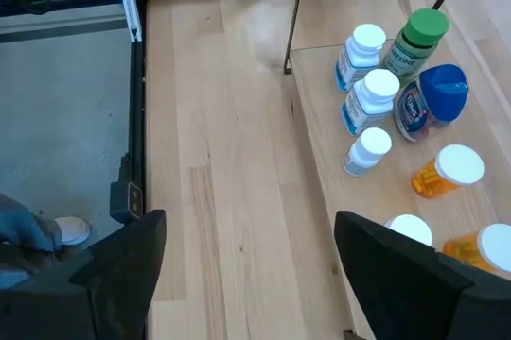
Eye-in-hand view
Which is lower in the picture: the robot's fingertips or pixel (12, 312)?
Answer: In the picture, pixel (12, 312) appears lower than the robot's fingertips.
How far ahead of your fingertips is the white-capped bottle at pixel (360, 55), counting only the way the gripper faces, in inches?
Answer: Roughly 12.5 in ahead of the tips.
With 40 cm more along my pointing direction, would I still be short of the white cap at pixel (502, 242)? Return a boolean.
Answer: false
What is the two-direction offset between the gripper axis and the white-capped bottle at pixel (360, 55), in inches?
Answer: Shift 6.3 in to the right and 2.2 in up.
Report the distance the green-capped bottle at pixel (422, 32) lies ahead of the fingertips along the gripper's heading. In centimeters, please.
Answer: The green-capped bottle at pixel (422, 32): 29.9 cm.
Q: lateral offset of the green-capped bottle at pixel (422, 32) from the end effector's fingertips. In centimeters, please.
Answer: From here, 22.4 cm to the right.
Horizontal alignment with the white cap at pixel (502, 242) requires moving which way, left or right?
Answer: The white cap at pixel (502, 242)? right.
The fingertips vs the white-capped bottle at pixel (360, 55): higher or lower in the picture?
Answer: In the picture, the fingertips appear lower than the white-capped bottle at pixel (360, 55).
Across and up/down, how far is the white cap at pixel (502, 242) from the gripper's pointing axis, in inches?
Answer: Aligning the claw with the white cap at pixel (502, 242) in the gripper's own frame takes 10.1 in to the right and 4.4 in down.
